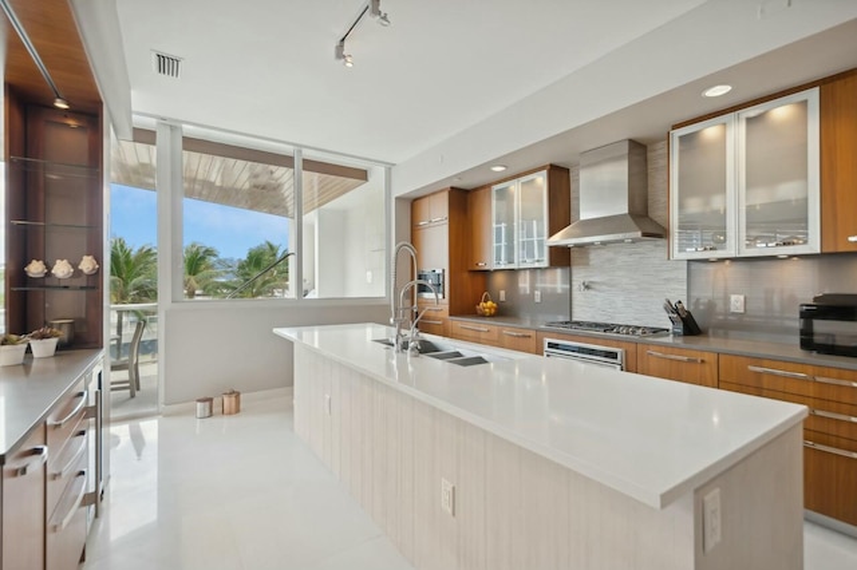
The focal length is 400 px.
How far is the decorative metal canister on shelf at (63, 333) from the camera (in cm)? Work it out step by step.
Endpoints: (62, 318), (62, 346)
Actual size ≈ 15.7 cm
Size in pixels = 346 - 318 = 28 px
Distance = focal length × actual size / size in pixels = 400 × 15.7 / 28 = 224.3 cm
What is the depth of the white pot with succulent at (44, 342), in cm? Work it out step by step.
Endpoints: (28, 336), (60, 336)
Actual size ≈ 16.7 cm
Size in pixels = 60 - 28 = 32 px
Distance = focal length × actual size / size in pixels = 400 × 16.7 / 32 = 208.8 cm
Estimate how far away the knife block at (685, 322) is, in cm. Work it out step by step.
Endpoints: (671, 328), (699, 328)
Actual size ≈ 20.9 cm
Size in pixels = 699 - 671 = 28 px
Distance = focal length × actual size / size in pixels = 400 × 20.9 / 28 = 298.6 cm
